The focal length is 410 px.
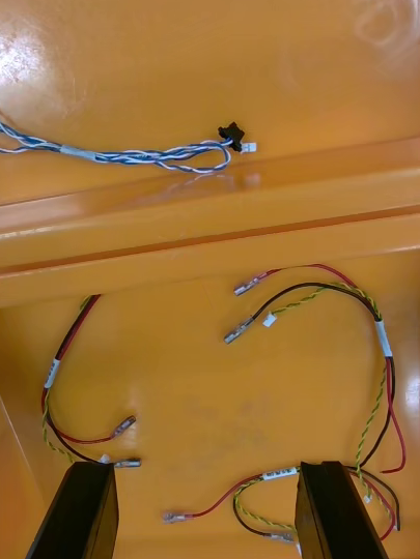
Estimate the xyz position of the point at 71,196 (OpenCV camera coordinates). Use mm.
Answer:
(-75, -45, 219)

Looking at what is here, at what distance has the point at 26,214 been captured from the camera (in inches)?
7.59

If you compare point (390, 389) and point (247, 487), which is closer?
point (390, 389)

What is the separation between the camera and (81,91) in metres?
0.20

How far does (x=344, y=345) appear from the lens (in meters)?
0.25

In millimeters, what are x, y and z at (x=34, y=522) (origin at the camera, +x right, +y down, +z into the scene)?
(-128, 178, 297)

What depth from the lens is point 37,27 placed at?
0.19 metres

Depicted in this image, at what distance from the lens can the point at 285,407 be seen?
26.7 centimetres

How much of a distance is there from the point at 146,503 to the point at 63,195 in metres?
0.23

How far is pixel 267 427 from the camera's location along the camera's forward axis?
0.27 m

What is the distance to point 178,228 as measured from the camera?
0.16 metres

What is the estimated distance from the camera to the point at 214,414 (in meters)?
0.27

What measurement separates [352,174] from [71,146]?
14.1 centimetres

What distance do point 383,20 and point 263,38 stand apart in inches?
2.20

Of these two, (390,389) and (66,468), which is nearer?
(390,389)

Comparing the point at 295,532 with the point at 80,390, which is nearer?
the point at 80,390

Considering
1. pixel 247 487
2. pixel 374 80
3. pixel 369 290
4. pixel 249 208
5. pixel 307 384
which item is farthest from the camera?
pixel 247 487

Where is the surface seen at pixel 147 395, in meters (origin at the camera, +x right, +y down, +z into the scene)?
(-0.041, 0.076, 0.267)

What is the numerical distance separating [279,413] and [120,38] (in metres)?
0.23

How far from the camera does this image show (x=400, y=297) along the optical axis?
0.780 ft

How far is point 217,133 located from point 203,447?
0.20m

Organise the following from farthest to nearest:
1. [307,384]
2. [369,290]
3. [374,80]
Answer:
[307,384], [369,290], [374,80]

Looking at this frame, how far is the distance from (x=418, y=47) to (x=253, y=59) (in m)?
0.08
